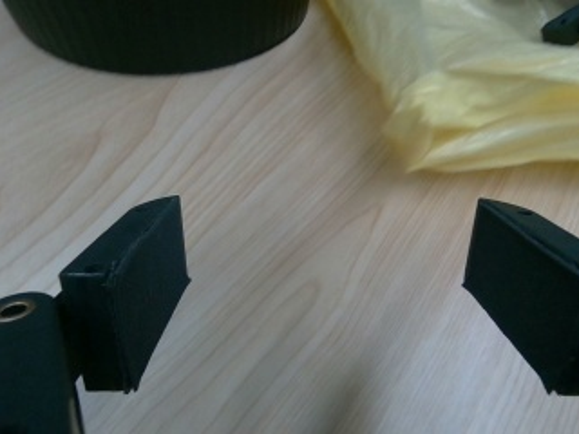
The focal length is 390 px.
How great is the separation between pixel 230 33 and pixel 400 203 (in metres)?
0.134

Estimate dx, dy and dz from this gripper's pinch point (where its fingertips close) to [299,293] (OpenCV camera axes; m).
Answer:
(-0.007, 0.023, 0.043)

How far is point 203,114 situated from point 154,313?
14.6cm

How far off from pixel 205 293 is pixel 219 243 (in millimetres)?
23

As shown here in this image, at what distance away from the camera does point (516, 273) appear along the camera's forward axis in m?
0.084

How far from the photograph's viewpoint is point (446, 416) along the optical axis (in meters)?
0.133

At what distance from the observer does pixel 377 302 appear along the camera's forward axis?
0.512 feet

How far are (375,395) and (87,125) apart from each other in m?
0.183

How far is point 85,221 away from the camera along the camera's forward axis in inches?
6.60

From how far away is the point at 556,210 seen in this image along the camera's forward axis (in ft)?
0.620

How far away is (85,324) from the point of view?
0.070 m

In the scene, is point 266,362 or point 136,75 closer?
point 266,362

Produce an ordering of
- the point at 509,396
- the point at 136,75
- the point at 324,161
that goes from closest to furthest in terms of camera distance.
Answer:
the point at 509,396
the point at 324,161
the point at 136,75

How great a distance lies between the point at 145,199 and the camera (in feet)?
0.578

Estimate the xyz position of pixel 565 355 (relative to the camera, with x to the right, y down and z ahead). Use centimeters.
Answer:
(5.1, 2.6, 7.2)

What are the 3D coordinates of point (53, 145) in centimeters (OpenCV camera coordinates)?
(-11.4, -3.5, 19.1)

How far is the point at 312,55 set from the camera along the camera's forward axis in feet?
0.818

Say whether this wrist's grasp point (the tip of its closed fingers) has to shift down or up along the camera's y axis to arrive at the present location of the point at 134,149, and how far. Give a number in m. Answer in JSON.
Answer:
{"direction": "up", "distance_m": 0.041}

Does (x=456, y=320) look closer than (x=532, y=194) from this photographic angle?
Yes

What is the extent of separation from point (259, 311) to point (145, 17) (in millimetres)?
160

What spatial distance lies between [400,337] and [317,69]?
0.166 meters

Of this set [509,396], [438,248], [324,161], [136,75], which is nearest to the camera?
[509,396]

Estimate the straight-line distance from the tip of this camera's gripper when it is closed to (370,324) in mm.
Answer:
54

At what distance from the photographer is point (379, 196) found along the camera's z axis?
0.187 metres

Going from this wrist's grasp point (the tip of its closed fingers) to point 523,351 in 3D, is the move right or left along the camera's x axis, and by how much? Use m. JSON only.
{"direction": "right", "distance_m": 0.039}

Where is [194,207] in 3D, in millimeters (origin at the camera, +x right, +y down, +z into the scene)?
(-42, -4, 176)

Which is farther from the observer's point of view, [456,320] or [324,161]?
[324,161]
